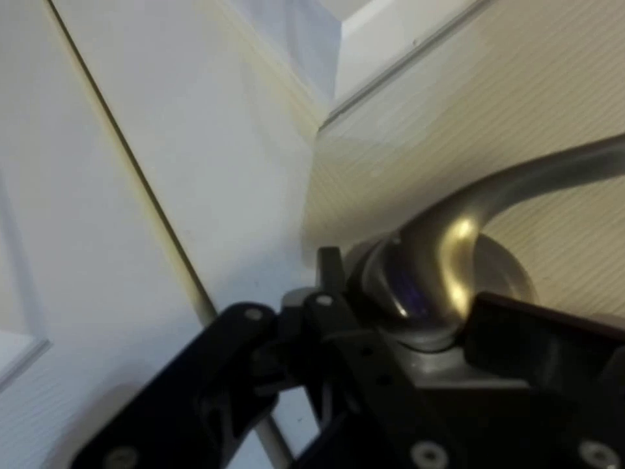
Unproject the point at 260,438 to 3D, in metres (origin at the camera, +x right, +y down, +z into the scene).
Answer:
(-0.018, 0.072, 0.167)

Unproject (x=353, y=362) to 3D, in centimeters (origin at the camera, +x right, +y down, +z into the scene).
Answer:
(0.8, 2.5, 9.4)

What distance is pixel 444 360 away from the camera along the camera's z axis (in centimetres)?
13.5

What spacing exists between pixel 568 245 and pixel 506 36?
0.302 ft

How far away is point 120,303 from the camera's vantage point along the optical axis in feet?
0.655

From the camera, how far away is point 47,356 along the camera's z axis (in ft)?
0.674

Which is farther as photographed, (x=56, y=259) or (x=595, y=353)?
(x=56, y=259)

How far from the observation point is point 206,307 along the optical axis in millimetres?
192

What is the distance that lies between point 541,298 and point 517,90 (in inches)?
3.25

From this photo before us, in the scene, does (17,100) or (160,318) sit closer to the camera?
(160,318)

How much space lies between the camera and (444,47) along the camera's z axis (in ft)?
0.663

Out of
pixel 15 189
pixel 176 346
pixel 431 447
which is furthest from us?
pixel 15 189

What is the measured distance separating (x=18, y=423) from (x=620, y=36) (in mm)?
283

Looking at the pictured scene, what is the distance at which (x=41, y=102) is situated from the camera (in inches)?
10.75

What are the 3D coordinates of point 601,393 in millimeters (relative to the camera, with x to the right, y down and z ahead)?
(52, 28, 85)

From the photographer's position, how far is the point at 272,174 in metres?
0.207

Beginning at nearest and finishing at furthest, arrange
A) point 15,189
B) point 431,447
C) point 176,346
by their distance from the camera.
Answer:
1. point 431,447
2. point 176,346
3. point 15,189

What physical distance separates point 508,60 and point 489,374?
126 millimetres

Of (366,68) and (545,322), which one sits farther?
(366,68)

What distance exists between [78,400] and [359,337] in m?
0.144

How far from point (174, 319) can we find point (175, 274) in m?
0.019

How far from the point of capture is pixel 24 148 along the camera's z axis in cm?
26.4

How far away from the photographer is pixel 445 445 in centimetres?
7.1
